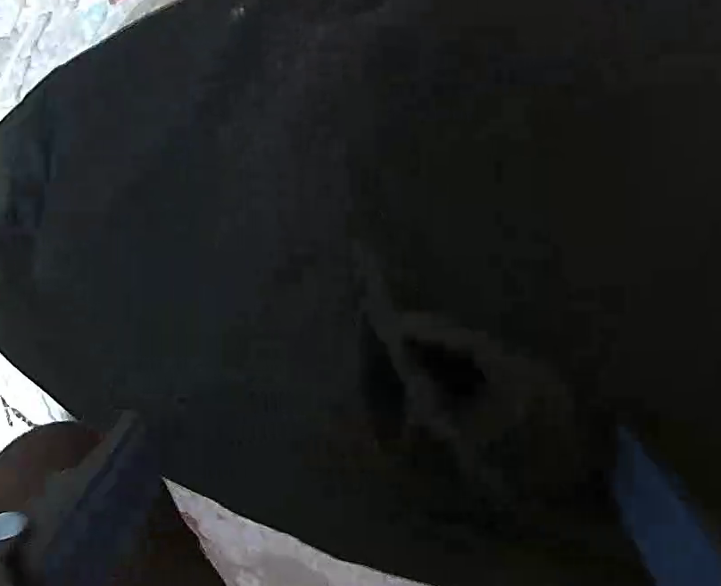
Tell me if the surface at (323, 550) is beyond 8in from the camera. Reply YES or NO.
NO

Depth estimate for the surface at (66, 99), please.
9.2in

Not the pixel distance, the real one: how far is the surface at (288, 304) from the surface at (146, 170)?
3.5in

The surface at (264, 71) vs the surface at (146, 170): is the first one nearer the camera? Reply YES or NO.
YES

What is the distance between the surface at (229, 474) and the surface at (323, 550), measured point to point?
1.5in

